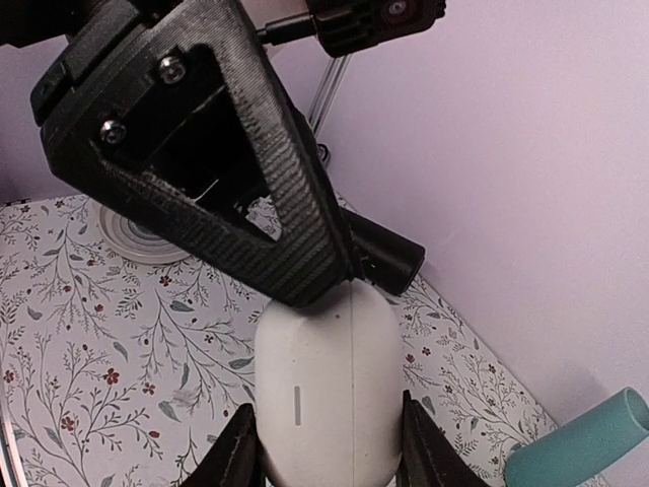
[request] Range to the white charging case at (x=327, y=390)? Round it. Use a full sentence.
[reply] Along the camera's viewing axis, the white charging case at (x=327, y=390) is 8 centimeters out.
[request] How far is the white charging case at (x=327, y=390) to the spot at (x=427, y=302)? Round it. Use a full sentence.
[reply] The segment joining the white charging case at (x=327, y=390) and the spot at (x=427, y=302) has a length of 58 centimeters.
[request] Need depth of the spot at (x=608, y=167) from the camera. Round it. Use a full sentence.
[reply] From the lens, the spot at (x=608, y=167) is about 39 centimeters away.
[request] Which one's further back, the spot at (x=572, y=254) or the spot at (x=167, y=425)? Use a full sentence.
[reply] Of the spot at (x=572, y=254) and the spot at (x=167, y=425), the camera is farther from the spot at (x=572, y=254).
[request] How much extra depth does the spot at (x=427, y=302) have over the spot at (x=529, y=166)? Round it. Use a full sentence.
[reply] How much farther the spot at (x=427, y=302) is than the spot at (x=529, y=166) from the camera: 14 centimeters.
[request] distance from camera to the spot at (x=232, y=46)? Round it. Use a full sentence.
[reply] The camera is separated from the spot at (x=232, y=46) by 7 centimeters.
